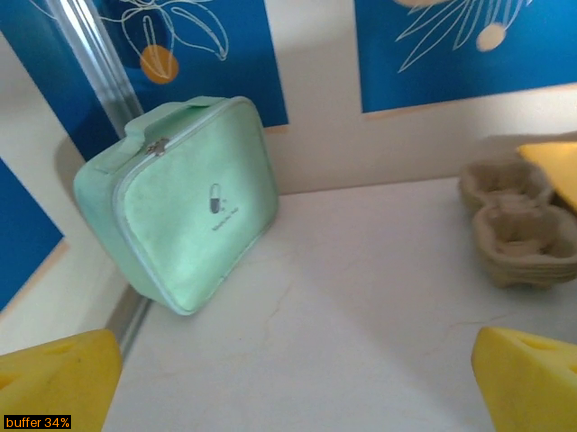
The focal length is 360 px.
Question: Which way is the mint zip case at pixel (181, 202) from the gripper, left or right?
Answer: left

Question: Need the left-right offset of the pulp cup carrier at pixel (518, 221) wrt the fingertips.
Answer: 0.281 metres to the right

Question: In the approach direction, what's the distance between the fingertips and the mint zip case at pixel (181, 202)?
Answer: 0.317 metres

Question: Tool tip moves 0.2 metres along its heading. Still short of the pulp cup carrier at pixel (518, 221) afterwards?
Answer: yes

